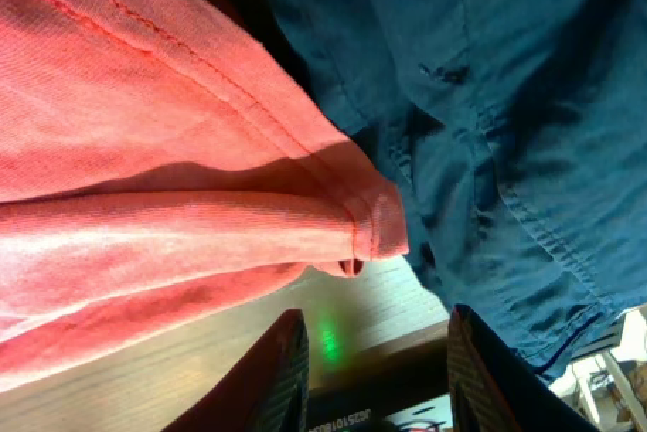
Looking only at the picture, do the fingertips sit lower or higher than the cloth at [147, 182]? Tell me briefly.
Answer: In the picture, the fingertips appear lower than the cloth at [147, 182].
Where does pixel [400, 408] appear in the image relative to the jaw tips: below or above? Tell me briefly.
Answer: Pixel [400, 408] appears below the jaw tips in the image.
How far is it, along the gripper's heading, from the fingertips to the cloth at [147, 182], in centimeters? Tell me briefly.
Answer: Roughly 5.8 cm ahead of the tips.
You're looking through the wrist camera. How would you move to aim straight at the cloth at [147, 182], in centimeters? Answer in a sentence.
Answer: 7.2 cm to the left and 0.9 cm up should do it.
